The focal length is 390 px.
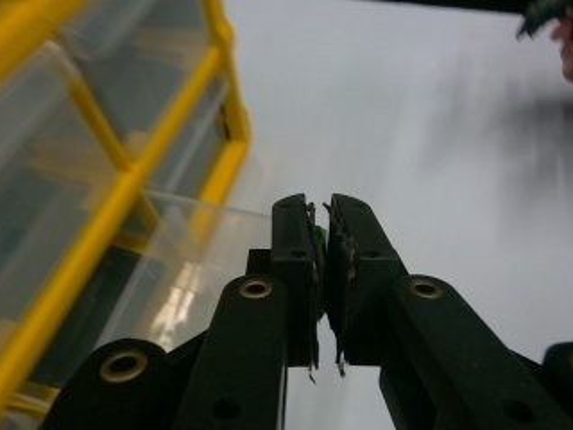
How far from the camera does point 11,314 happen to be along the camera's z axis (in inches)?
6.40

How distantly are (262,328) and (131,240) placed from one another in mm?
256

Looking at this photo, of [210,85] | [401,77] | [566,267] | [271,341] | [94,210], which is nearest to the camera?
[271,341]

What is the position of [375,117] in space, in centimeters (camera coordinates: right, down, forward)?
(9.0, -9.9, 39.7)

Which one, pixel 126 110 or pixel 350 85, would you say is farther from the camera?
pixel 350 85

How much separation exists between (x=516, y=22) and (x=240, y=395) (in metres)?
0.572

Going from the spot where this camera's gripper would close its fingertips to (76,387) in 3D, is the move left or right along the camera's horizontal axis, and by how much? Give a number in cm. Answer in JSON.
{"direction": "left", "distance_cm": 3.7}

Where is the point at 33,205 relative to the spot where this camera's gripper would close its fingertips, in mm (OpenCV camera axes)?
(-115, -12, 48)

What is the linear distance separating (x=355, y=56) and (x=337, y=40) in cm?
3.8

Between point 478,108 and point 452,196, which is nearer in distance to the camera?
point 452,196

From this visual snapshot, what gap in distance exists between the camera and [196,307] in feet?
0.964

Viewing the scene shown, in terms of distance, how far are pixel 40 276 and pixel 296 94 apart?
32.0cm

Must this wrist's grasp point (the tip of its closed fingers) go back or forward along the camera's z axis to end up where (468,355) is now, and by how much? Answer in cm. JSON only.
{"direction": "back", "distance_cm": 5.7}

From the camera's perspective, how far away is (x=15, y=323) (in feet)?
0.540

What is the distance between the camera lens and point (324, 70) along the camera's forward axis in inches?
17.37

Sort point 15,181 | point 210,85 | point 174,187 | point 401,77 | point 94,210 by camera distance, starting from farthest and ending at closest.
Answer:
point 401,77 → point 210,85 → point 174,187 → point 94,210 → point 15,181

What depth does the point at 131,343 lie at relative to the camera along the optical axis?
6.2 centimetres

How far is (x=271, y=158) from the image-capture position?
0.373 m

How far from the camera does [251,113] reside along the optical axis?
0.409 metres

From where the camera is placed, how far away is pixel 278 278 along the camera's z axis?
0.080m

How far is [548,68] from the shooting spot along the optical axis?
0.423 meters

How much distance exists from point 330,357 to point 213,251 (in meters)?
0.122

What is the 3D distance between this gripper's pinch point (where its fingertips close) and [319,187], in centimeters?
24.2

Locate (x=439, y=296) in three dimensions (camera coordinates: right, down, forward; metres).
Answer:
(0.028, 0.015, 0.072)

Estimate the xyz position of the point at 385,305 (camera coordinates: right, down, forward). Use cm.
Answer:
(2.1, 1.9, 8.1)

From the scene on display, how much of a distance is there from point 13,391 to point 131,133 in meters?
0.132

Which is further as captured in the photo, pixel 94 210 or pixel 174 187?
pixel 174 187
